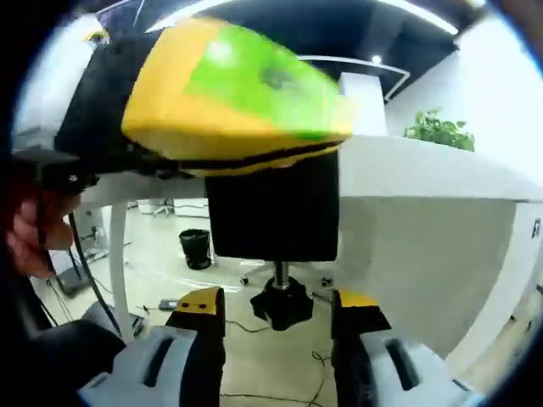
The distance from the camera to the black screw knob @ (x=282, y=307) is 0.088 m.
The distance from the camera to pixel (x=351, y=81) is 2.442 m.
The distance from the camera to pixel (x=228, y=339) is 0.622 m.
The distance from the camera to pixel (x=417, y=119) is 0.620 m.
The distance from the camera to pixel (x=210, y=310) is 0.072 m.
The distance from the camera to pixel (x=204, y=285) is 1.056 m.
